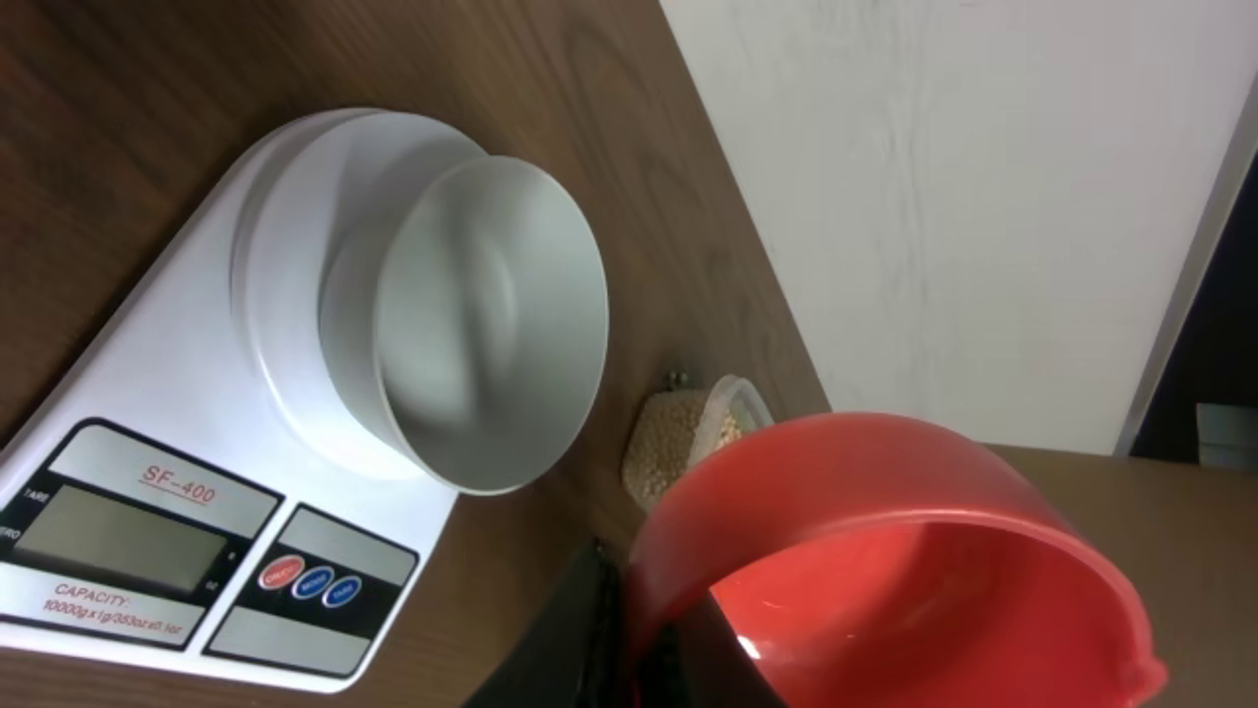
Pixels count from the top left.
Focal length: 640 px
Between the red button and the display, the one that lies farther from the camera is the red button.
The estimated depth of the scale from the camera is 210 millimeters.
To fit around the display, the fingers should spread 20 millimeters.
